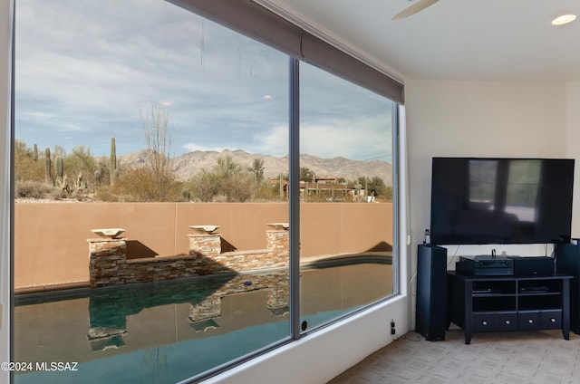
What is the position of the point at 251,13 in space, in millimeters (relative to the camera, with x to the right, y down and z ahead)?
(-229, -1065, 2207)

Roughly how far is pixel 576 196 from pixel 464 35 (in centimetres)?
248

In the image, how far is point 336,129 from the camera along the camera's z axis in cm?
331

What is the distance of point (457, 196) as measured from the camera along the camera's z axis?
3.77 meters

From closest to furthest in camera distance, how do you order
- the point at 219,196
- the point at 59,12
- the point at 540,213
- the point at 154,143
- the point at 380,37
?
the point at 59,12, the point at 154,143, the point at 219,196, the point at 380,37, the point at 540,213

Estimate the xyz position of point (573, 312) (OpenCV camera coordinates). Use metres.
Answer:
(2.86, 1.21, 3.74)

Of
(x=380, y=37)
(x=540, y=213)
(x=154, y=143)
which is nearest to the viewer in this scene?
(x=154, y=143)

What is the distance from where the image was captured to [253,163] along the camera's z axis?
255 centimetres

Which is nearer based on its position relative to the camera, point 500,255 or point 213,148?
point 213,148

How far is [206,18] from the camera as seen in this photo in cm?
204

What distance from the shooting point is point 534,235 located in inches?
151

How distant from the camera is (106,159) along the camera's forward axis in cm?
180

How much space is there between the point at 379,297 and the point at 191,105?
2.64 metres

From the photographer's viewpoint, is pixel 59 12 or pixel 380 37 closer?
pixel 59 12

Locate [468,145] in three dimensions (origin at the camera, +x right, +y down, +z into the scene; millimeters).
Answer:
(1960, -514, 4082)

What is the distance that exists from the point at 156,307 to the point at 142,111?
41.3 inches

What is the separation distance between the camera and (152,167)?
6.54ft

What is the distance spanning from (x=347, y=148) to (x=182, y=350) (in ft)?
7.23

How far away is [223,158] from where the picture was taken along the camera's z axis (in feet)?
7.77

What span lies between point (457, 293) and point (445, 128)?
69.3 inches

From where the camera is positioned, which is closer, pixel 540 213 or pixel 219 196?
pixel 219 196

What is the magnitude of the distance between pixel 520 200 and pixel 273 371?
3.05 meters

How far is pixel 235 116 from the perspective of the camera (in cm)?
243
